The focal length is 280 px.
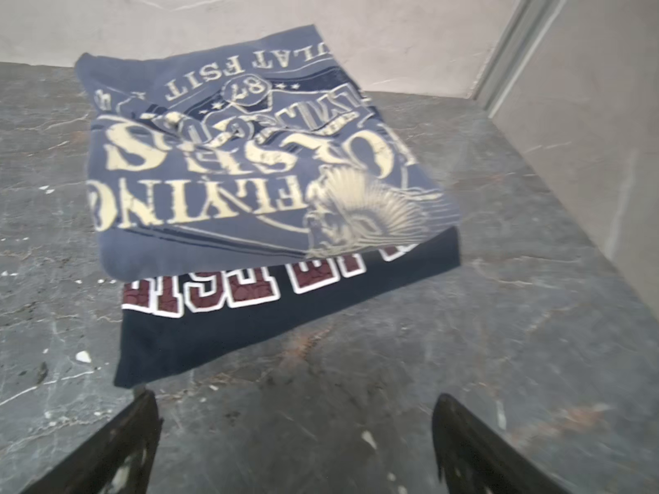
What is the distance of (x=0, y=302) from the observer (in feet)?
0.47

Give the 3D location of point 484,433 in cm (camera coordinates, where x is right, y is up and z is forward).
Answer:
(4.2, -4.8, 8.0)

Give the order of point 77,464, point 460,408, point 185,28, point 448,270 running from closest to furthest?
point 77,464, point 460,408, point 448,270, point 185,28

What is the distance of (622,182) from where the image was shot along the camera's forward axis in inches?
11.53

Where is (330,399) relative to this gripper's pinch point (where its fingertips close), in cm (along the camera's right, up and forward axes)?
(1.1, -2.8, 5.8)

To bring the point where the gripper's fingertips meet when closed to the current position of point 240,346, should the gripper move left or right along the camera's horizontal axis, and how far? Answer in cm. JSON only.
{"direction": "left", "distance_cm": 4.1}

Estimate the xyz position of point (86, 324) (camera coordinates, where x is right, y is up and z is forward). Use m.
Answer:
(-0.142, -0.043, 0.147)

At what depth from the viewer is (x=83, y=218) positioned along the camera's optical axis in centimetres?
18.6

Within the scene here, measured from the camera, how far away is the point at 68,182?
0.665ft

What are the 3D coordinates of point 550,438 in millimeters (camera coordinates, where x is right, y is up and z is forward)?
(119, -97, 165)

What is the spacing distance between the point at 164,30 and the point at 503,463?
45.7cm

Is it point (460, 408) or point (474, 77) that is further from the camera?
point (474, 77)

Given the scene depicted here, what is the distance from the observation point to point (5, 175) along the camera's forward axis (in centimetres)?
19.5

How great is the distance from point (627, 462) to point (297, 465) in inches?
6.94

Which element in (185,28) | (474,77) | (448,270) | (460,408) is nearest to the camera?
(460,408)

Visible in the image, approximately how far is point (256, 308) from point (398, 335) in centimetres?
9.1

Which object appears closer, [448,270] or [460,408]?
[460,408]

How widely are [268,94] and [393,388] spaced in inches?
8.55

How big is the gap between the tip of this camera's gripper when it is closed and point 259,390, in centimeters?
6.4

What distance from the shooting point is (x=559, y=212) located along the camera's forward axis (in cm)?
29.1

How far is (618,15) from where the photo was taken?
31.5cm

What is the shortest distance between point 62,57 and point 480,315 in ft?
1.75

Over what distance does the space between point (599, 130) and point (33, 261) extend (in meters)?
0.51

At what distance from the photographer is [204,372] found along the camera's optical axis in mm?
146

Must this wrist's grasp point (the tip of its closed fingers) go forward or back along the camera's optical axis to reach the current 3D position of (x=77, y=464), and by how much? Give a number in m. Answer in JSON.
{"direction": "back", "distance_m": 0.041}

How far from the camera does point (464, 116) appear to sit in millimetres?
381
